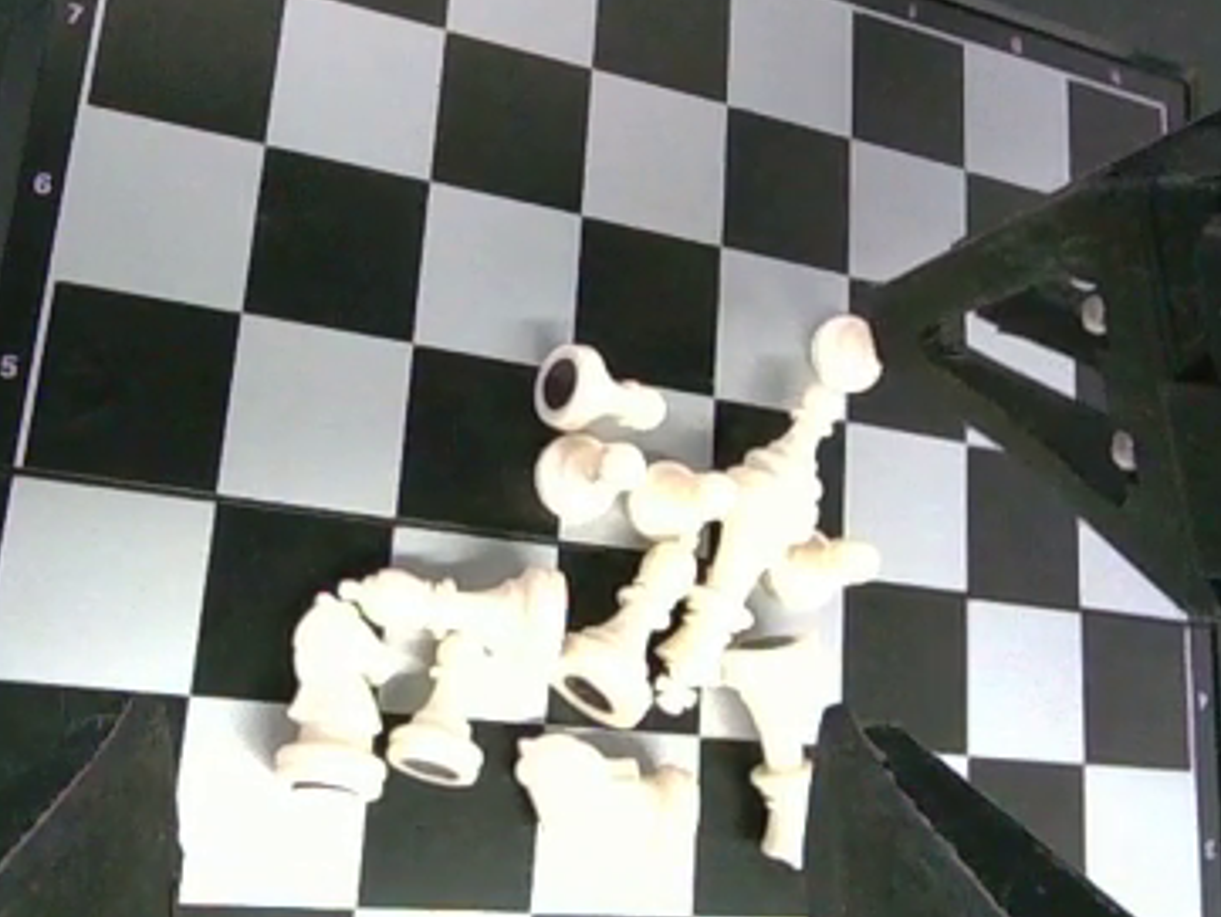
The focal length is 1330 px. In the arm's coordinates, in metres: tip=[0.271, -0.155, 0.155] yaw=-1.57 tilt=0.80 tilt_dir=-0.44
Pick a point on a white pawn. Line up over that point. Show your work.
White pawn: at (576, 394)
Going straight down, the gripper lands at: (155, 729)
Error right in the picture ≈ 0.064 m
Error up in the picture ≈ 0.059 m
Picture right, in the arm's axes = (cos(yaw), sin(yaw)) = (cos(-1.57), sin(-1.57)) = (0.001, -1.000)
Picture up, in the arm's axes = (-sin(yaw), cos(yaw)) = (1.000, 0.001)
Move = error right × picture right + error up × picture up = 0.064 × (0.001, -1.000) + 0.059 × (1.000, 0.001) = (0.059, -0.064) m
New position = tip + move = (0.271, -0.155) + (0.059, -0.064) = (0.330, -0.219) m
Distance to move = √(0.059² + (-0.064)²) = 0.087 m
Lined up before the move (within 0.02 m)? 0.087 ≥ 0.02, so no
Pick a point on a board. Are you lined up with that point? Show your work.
Board: at (390, 106)
Going straight down, the gripper lands at: (155, 729)
Error right in the picture ≈ 0.032 m
Error up in the picture ≈ 0.113 m
Picture right, in the arm's axes = (cos(yaw), sin(yaw)) = (cos(-1.57), sin(-1.57)) = (0.001, -1.000)
Picture up, in the arm's axes = (-sin(yaw), cos(yaw)) = (1.000, 0.001)
Move = error right × picture right + error up × picture up = 0.032 × (0.001, -1.000) + 0.113 × (1.000, 0.001) = (0.113, -0.032) m
New position = tip + move = (0.271, -0.155) + (0.113, -0.032) = (0.384, -0.187) m
Distance to move = √(0.113² + (-0.032)²) = 0.117 m
Lined up (within 0.02 m)? 0.117 ≥ 0.02, so no
